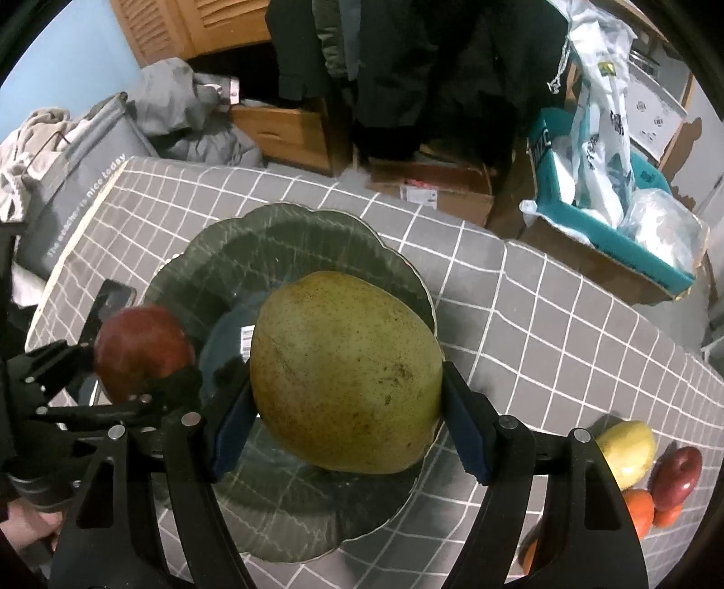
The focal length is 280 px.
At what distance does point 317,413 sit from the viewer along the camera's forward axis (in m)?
0.078

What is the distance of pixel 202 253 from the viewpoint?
220mm

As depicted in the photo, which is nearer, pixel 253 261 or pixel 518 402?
pixel 518 402

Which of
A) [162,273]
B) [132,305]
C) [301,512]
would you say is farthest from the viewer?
[132,305]

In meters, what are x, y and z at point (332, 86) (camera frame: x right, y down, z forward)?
(-0.030, -0.358, 0.388)

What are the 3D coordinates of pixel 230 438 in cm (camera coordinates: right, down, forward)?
(-3.5, 4.3, 6.9)

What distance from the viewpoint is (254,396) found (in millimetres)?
90

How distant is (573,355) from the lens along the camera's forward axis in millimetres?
167

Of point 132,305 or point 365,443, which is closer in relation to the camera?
point 365,443

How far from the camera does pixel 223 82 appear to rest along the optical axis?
0.582 meters

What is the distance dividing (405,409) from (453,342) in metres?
0.108

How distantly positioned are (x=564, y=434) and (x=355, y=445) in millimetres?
189

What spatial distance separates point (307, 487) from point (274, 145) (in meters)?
0.804

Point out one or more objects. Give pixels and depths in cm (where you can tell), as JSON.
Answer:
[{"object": "apple", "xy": [143, 349], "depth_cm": 12.8}, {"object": "green pear", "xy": [346, 372], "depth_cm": 7.8}, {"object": "yellow pear", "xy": [627, 446]}, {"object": "grey bag", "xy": [86, 172]}]

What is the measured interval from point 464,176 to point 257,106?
61.1 centimetres

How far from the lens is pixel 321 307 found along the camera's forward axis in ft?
0.280

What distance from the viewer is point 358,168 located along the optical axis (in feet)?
2.450

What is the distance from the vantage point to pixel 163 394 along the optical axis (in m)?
0.113
